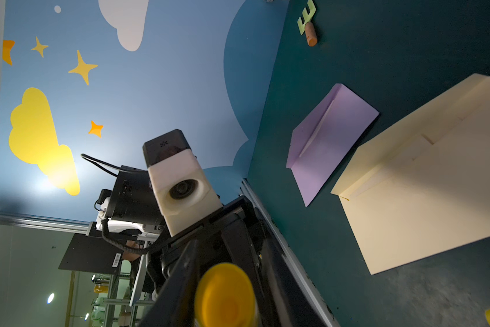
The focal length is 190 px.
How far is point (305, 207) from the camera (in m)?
0.417
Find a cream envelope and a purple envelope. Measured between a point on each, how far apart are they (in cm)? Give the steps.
Cream envelope: at (429, 191), depth ~ 21.8 cm
Purple envelope: at (332, 139), depth ~ 37.7 cm
Gap in the image plane ~ 6.1 cm
Depth gap = 37.7 - 21.8 = 15.9 cm
Distance = sqrt(gap in the image plane**2 + depth gap**2) = sqrt(6.1**2 + 15.9**2) = 17.0 cm
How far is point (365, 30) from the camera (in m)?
0.349
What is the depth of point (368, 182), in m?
0.289
